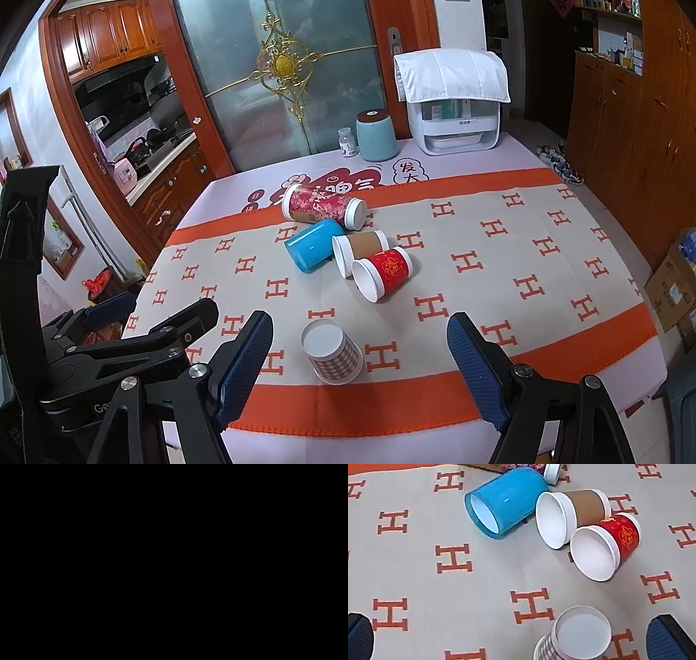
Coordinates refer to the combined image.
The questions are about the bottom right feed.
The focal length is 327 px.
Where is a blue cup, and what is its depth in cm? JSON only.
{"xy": [505, 504], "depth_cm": 42.3}
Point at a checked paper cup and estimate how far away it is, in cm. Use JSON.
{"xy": [573, 647], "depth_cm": 27.1}
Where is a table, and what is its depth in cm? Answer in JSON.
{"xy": [349, 548], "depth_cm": 44.2}
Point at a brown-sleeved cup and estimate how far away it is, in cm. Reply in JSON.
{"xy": [574, 516], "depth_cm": 40.2}
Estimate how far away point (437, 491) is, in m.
0.516
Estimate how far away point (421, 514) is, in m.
0.482
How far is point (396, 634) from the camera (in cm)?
36.2
